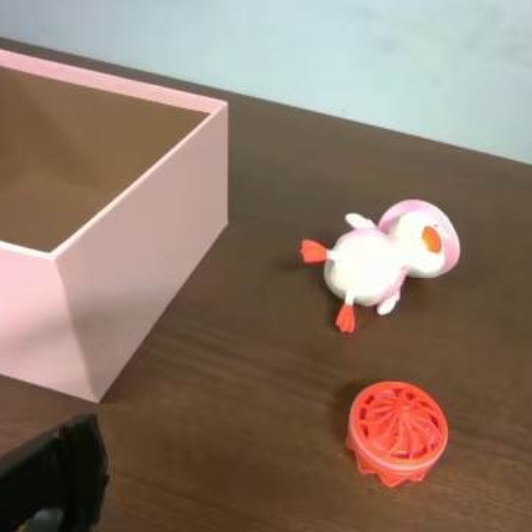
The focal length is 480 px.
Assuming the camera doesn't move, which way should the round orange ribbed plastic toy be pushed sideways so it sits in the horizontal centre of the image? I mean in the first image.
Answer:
Left.
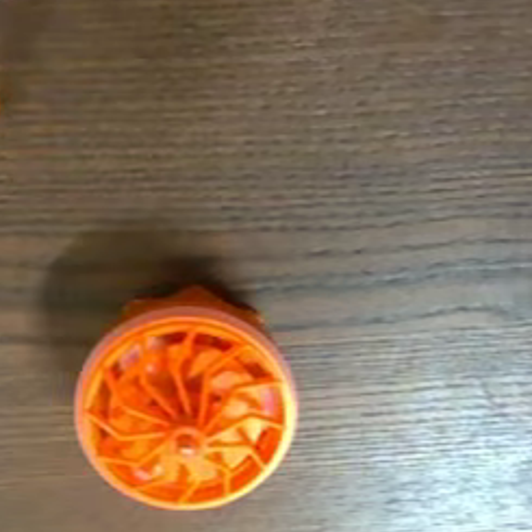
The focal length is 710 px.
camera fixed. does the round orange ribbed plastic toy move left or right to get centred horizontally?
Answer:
Right.
